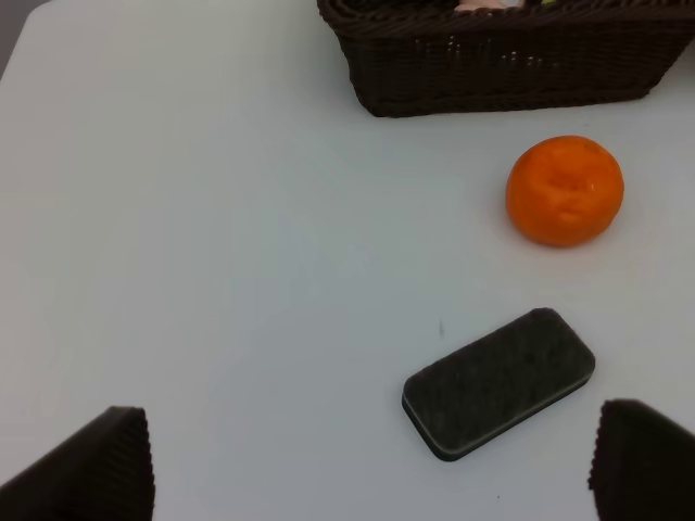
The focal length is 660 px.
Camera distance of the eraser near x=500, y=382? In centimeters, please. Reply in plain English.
The distance between the lens and the eraser near x=500, y=382 is 37.9 centimeters.
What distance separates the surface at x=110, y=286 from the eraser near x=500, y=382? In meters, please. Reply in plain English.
In the real scene, the surface at x=110, y=286 and the eraser near x=500, y=382 are separated by 0.255 meters, point to point.
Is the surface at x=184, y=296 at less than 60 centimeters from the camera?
Yes.
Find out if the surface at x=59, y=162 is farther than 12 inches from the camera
Yes.
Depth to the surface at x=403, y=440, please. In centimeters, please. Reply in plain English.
The surface at x=403, y=440 appears at a camera distance of 37.7 centimeters.
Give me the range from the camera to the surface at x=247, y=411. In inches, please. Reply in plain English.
The surface at x=247, y=411 lies at roughly 15.2 inches from the camera.
